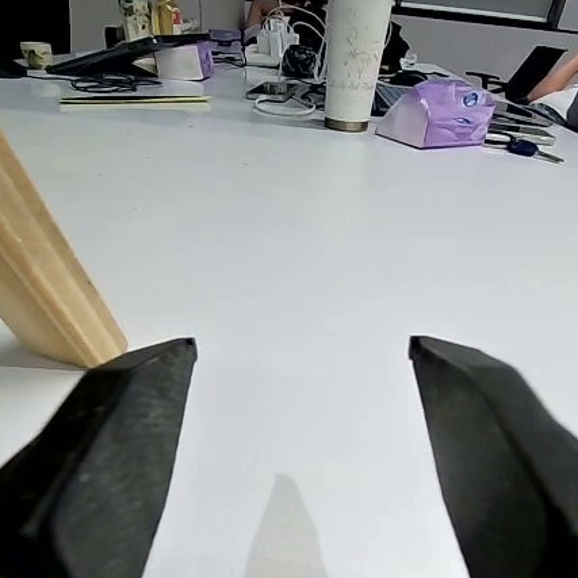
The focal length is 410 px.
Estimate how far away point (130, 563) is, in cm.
6.9
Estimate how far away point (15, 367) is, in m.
0.169
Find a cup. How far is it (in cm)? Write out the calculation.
Location: (355, 49)
Edge pixels: (327, 51), (382, 54)
Span in pixels = √((382 − 327)² + (54 − 51)²) = 55 px
Physical span ≈ 6.9 cm
Distance from the camera = focal length × physical span / span in pixels = 410 × 6.9 / 55 = 51.4 cm
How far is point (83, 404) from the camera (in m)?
0.066
